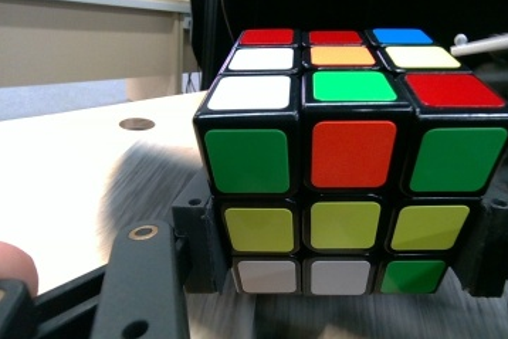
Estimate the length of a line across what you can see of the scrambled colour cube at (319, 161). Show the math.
Actual span: about 6.7 cm
Opposite edges: (203, 161), (500, 161)
Span in the image = 500 - 203 = 297 px
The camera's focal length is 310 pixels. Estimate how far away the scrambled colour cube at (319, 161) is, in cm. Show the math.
Depth = focal length * actual span / span in the image = 310 * 6.7 / 297 = 7.0 cm
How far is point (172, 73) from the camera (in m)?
1.84
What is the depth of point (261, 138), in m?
0.07
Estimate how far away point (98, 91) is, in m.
1.82
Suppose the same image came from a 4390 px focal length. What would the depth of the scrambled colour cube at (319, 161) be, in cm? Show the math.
Depth = focal length * actual span / span in the image = 4390 * 6.7 / 297 = 99.0 cm
